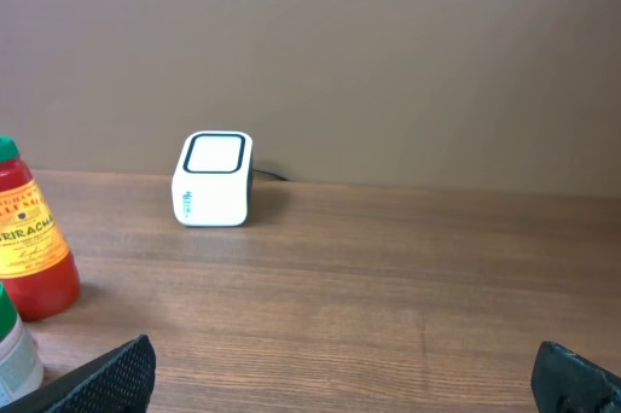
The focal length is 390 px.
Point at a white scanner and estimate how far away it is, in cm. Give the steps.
Pixel: (212, 176)
Edges: (173, 178), (250, 178)
Size in pixels = 250 - 173 = 77 px
Actual size: about 9.3 cm
Distance = focal length * actual size / size in pixels = 390 * 9.3 / 77 = 47.1 cm
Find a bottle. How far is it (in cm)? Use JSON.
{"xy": [22, 246], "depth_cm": 30.9}
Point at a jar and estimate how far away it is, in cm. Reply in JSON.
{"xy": [3, 370], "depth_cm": 24.5}
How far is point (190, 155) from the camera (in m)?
0.504
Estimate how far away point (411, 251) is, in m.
0.464
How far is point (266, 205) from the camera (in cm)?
55.4
